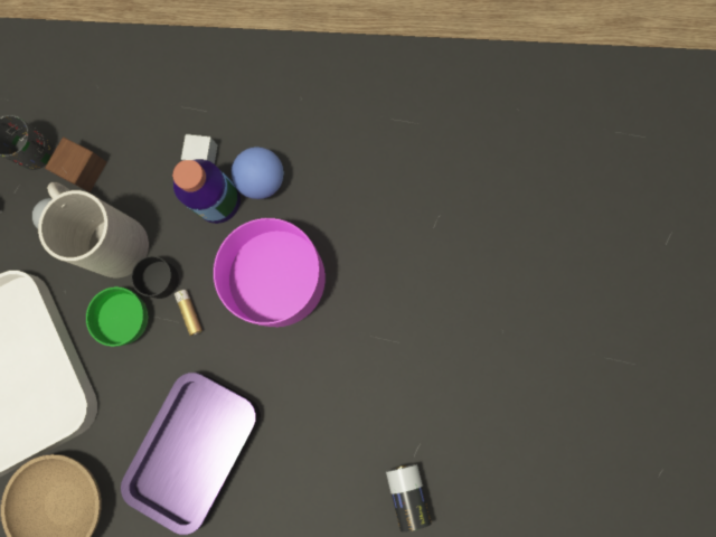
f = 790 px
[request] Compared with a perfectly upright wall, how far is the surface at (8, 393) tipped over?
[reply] 90 degrees
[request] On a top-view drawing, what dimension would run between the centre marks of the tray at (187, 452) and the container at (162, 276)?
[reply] 194 millimeters
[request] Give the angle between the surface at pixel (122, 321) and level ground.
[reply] 0 degrees
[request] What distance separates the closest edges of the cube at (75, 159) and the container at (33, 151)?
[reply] 22 millimeters
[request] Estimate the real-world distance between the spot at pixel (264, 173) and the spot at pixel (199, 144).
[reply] 94 millimeters
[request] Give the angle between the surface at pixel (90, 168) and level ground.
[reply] 89 degrees
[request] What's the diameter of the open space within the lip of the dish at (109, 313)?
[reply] 61 millimeters
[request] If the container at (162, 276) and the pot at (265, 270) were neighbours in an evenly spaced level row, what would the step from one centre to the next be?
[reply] 135 millimeters
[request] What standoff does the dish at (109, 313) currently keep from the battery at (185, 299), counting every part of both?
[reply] 34 millimeters
